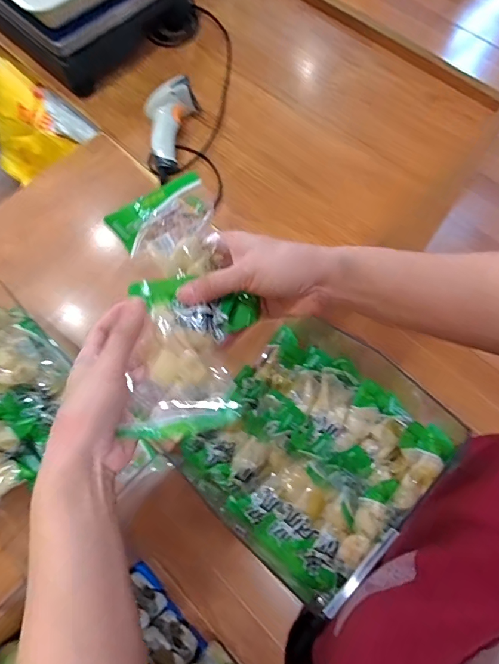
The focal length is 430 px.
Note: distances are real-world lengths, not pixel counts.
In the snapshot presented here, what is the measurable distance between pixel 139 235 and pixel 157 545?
107.7cm

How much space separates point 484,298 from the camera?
299mm

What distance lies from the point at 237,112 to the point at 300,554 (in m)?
0.690

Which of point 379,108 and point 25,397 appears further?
point 379,108

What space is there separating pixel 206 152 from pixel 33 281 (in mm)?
349

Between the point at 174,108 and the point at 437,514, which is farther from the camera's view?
the point at 174,108

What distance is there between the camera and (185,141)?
72.8 centimetres

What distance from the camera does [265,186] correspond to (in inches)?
27.11

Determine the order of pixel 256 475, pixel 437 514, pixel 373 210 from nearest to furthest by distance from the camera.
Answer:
1. pixel 437 514
2. pixel 256 475
3. pixel 373 210

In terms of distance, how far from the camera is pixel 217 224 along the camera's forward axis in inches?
26.02

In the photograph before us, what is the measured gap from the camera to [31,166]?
0.984 meters

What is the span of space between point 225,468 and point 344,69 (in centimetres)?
71.0

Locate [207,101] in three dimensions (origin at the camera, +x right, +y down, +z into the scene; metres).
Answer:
(-0.073, -0.402, 0.753)

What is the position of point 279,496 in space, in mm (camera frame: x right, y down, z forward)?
(31, 173, 452)

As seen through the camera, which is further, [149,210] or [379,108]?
[379,108]

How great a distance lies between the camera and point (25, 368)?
0.489m

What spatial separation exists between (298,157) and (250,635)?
3.796ft

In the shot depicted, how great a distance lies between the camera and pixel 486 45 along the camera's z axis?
1854mm

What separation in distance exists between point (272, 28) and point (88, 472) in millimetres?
870

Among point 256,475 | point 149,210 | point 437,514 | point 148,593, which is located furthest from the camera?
point 148,593

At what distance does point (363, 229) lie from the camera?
656 millimetres

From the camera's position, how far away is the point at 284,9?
0.839 m

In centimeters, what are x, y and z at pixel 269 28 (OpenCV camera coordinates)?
(3.8, -57.4, 81.6)
